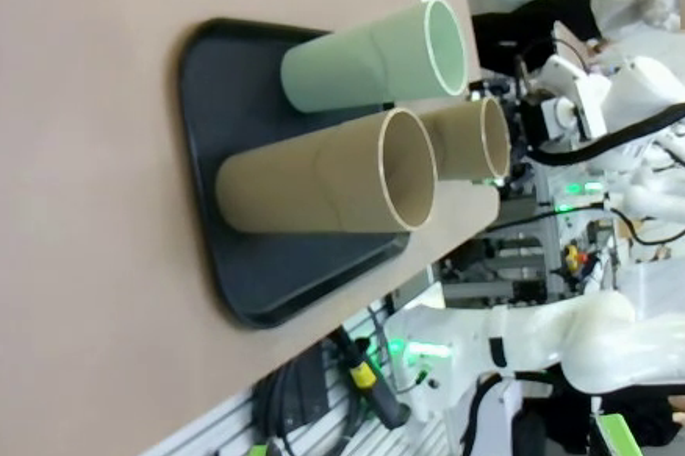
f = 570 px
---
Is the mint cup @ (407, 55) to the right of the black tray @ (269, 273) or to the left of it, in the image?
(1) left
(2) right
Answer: 2
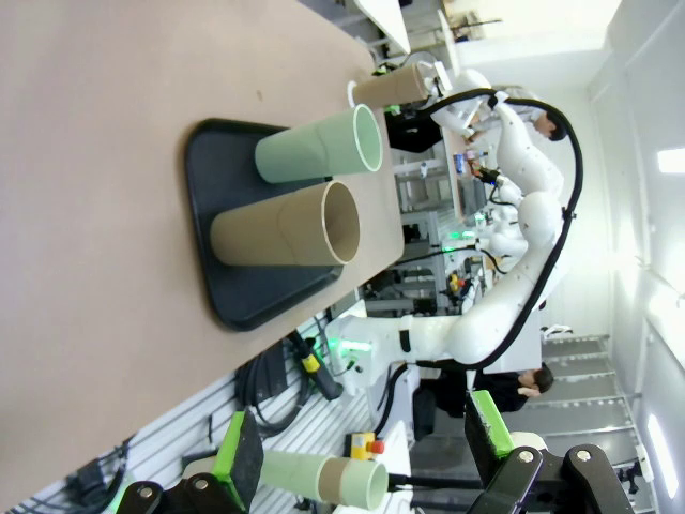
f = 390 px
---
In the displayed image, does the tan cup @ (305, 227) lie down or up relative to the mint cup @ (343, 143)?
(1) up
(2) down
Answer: 2
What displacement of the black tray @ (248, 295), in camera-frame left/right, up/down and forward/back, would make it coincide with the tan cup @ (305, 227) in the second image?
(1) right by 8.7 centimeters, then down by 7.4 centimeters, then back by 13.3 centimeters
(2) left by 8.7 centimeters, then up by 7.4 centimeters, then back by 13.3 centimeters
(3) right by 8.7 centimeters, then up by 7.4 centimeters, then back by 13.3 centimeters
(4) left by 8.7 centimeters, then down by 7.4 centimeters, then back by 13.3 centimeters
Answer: 3
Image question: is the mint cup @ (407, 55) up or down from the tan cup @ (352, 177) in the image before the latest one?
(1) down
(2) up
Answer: 2
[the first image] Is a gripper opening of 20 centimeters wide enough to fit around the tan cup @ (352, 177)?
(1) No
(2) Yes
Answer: 2
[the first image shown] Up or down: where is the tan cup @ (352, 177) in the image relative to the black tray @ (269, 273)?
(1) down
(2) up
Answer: 2
